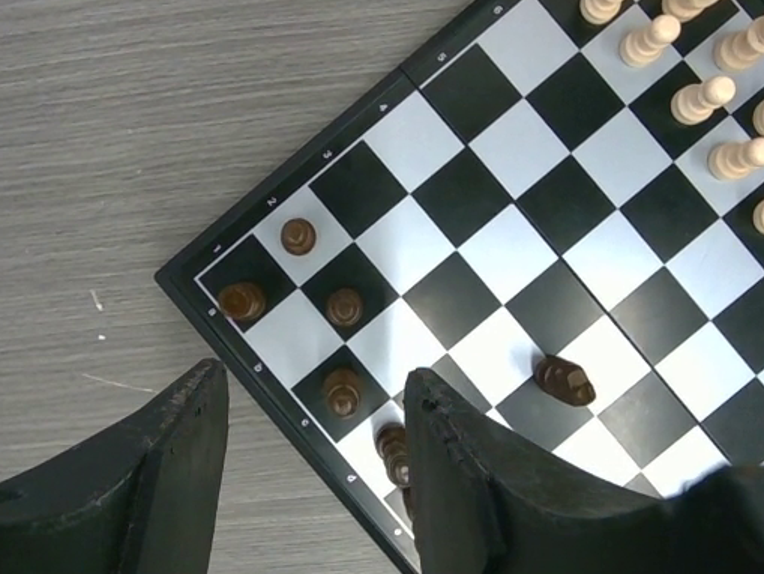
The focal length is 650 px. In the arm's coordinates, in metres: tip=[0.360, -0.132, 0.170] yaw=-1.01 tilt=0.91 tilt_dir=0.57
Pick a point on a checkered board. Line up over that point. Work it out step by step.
Checkered board: at (533, 229)
Spot straight below the gripper: (322, 351)
Gap right in the picture ≈ 0.092 m
Gap up in the picture ≈ 0.052 m
Picture right, in the arm's axes = (cos(yaw), sin(yaw)) = (cos(-1.01), sin(-1.01)) = (0.532, -0.847)
Picture up, in the arm's axes = (-sin(yaw), cos(yaw)) = (0.847, 0.532)
Move = gap right × picture right + gap up × picture up = 0.092 × (0.532, -0.847) + 0.052 × (0.847, 0.532) = (0.093, -0.050) m
Target = tip + move = (0.360, -0.132) + (0.093, -0.050) = (0.453, -0.182) m
Distance to move = √(0.093² + (-0.050)²) = 0.106 m
Lined up before the move (within 0.02 m)? 0.106 ≥ 0.02, so no
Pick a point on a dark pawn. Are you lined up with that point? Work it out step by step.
Dark pawn: at (560, 377)
Spot straight below the gripper: (322, 351)
Gap right in the picture ≈ 0.094 m
Gap up in the picture ≈ -0.010 m
Picture right, in the arm's axes = (cos(yaw), sin(yaw)) = (cos(-1.01), sin(-1.01)) = (0.532, -0.847)
Picture up, in the arm's axes = (-sin(yaw), cos(yaw)) = (0.847, 0.532)
Move = gap right × picture right + gap up × picture up = 0.094 × (0.532, -0.847) + (-0.010) × (0.847, 0.532) = (0.042, -0.085) m
Target = tip + move = (0.360, -0.132) + (0.042, -0.085) = (0.402, -0.217) m
Distance to move = √(0.042² + (-0.085)²) = 0.095 m
Lined up (within 0.02 m)? 0.095 ≥ 0.02, so no
